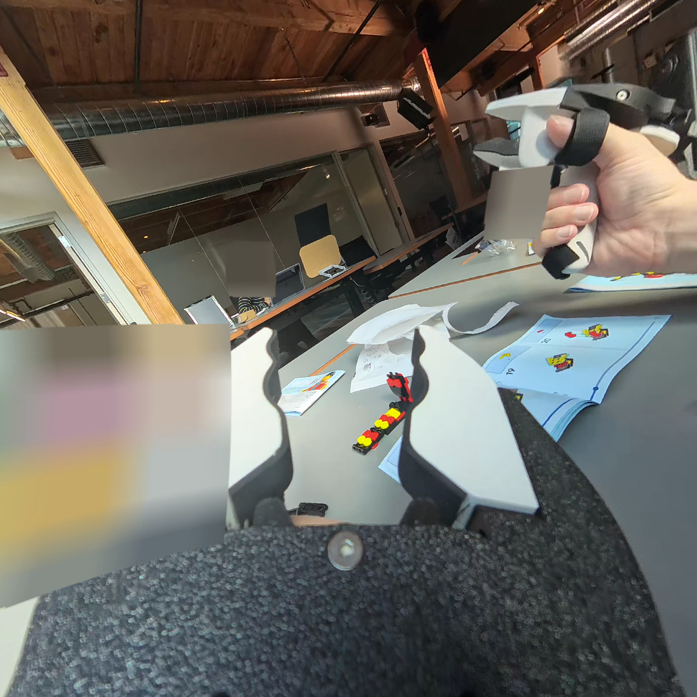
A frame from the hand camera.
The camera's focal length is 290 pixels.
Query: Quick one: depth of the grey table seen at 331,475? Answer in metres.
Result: About 0.259 m
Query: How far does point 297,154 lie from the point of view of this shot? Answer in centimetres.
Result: About 447.2 cm
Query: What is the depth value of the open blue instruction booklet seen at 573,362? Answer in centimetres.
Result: About 24.7 cm
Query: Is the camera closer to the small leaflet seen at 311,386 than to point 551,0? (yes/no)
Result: Yes
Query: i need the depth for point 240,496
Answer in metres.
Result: About 0.064 m
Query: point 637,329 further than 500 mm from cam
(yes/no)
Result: No
